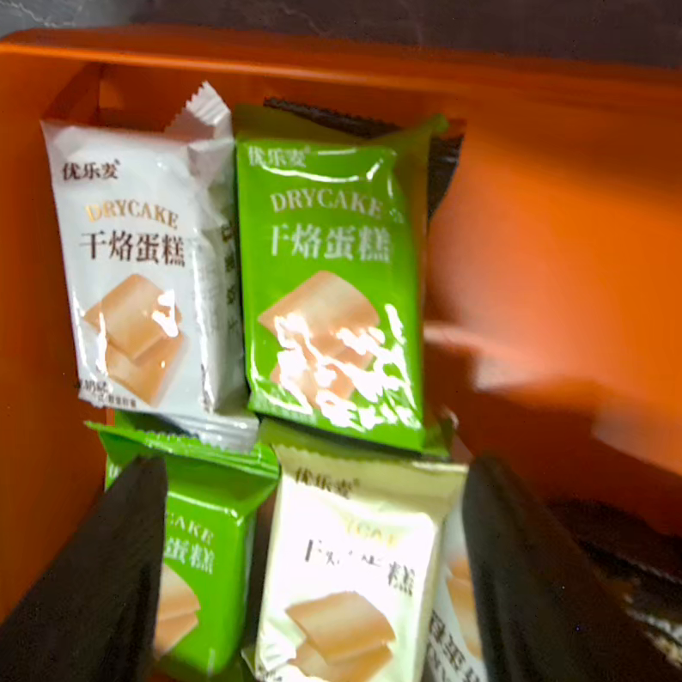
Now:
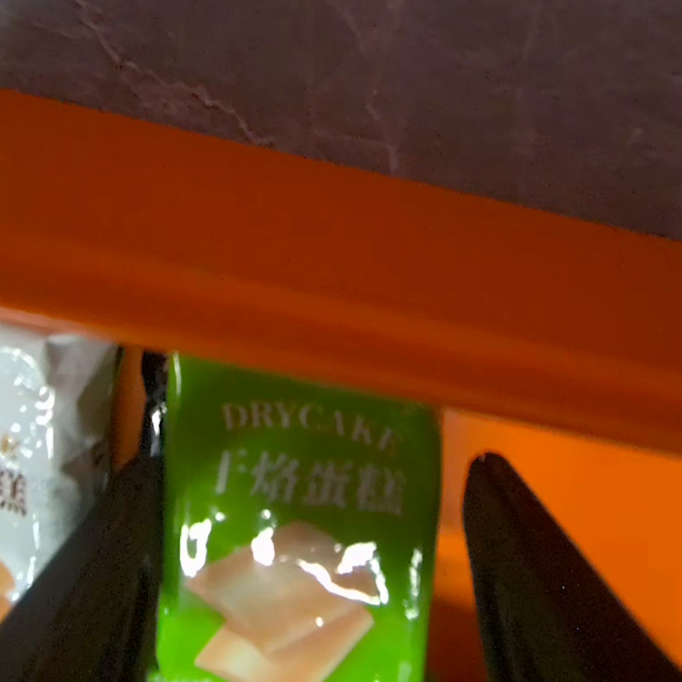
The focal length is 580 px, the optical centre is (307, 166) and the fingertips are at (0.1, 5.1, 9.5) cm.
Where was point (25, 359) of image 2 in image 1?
[177, 160]
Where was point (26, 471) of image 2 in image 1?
[182, 235]
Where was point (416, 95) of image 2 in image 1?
out of view
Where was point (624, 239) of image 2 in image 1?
[604, 65]
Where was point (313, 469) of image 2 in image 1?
[329, 234]
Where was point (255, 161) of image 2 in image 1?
[316, 39]
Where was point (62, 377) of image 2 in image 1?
[198, 171]
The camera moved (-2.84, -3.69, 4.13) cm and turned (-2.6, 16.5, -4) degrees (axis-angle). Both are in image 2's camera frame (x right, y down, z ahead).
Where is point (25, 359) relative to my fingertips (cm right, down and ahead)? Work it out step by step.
Match in image 1: (177, 160)
Lens distortion: small
With the camera's turn undone = (177, 160) rotated by (2.6, -16.5, 4) degrees = (-15, 115)
Parallax in y = 115 − 359 = -244 px
Pixels from centre = 115 − 166 = -51 px
Depth = (focal length × move down − pixels from centre × move ahead) / parallax = (580 × (-3.69) − (-51) × 4.13) / (-244) = (-2140.2 − (-210.63)) / (-244) = -1929.57 / (-244) = 7.9 cm
Right of the camera = (x − centre x) × depth / focal length = (25 − 307) × 7.9 / 580 = -3.8 cm
Down from the camera = (y − centre y) × depth / focal length = (359 − 166) × 7.9 / 580 = 2.6 cm
Offset = (right, down, depth) − fingertips = (-3.8, 2.6, 7.9) − (0.1, 5.1, 9.5) = (-3.9, -2.5, -1.6) cm
Between the fingers? no
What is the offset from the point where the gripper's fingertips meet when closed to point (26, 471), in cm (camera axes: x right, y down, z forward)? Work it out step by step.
Match in image 1: (182, 235)
Lens distortion: small
With the camera's turn undone = (182, 235) rotated by (2.6, -16.5, 4) degrees = (-13, 198)
Parallax in y = 198 − 471 = -273 px
Pixels from centre = 198 − 166 = 32 px
Depth = (focal length × move down − pixels from centre × move ahead) / parallax = (580 × (-3.69) − 32 × 4.13) / (-273) = (-2140.2 − 132.16) / (-273) = -2272.36 / (-273) = 8.3 cm
Right of the camera ≈ -4.0 cm
Down from the camera ≈ 4.1 cm
Offset = (right, down, depth) − fingertips = (-4.0, 4.1, 8.3) − (0.1, 5.1, 9.5) = (-4.1, -1.0, -1.2) cm
Between the fingers? maybe
